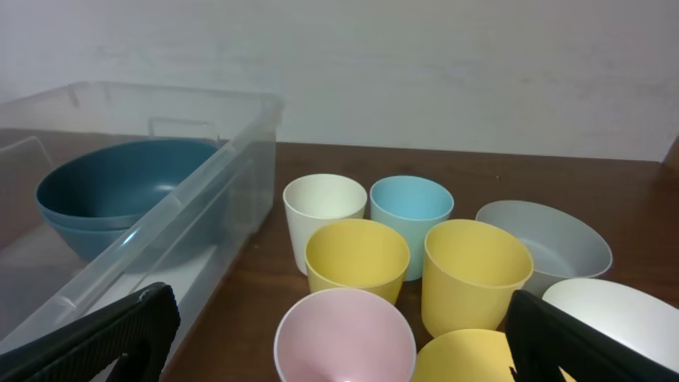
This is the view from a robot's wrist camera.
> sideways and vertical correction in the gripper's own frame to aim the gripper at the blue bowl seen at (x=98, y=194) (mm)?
253 mm left, 83 mm down
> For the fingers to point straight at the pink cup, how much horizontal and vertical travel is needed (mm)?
5 mm right, 116 mm down
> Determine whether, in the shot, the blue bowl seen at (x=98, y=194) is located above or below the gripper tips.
above
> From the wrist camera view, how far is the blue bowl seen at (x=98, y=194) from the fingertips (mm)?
around 366 mm
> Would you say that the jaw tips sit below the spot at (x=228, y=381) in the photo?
no
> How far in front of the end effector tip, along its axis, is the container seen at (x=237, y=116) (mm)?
around 337 mm
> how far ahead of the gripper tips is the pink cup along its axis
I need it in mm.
around 96 mm
